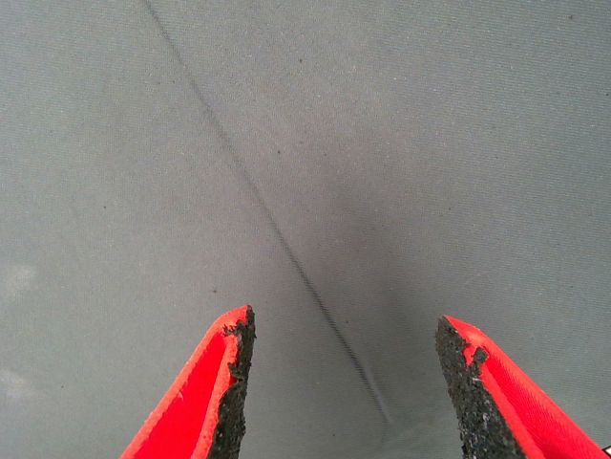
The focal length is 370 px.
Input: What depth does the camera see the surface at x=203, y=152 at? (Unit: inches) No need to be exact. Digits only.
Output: 7
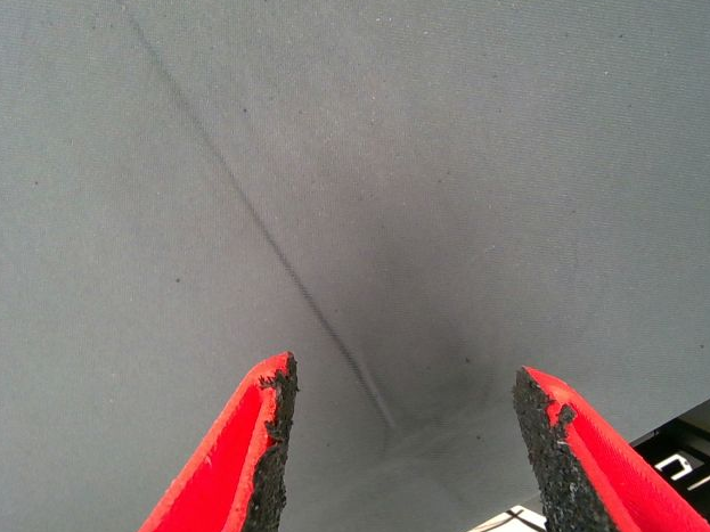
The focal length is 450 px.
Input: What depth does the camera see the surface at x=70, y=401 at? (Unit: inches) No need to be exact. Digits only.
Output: 8
